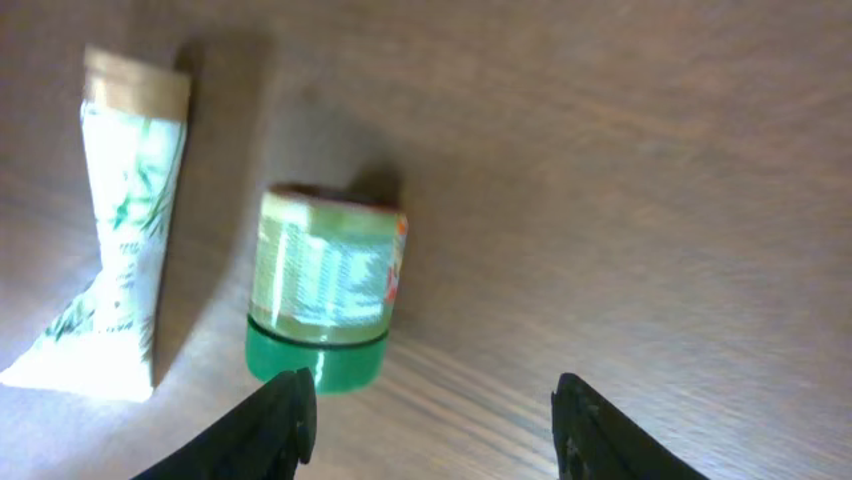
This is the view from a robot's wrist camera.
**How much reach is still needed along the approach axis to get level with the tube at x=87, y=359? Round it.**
roughly 12 cm

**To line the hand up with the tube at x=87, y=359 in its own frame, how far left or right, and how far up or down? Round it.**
left 20 cm and down 10 cm

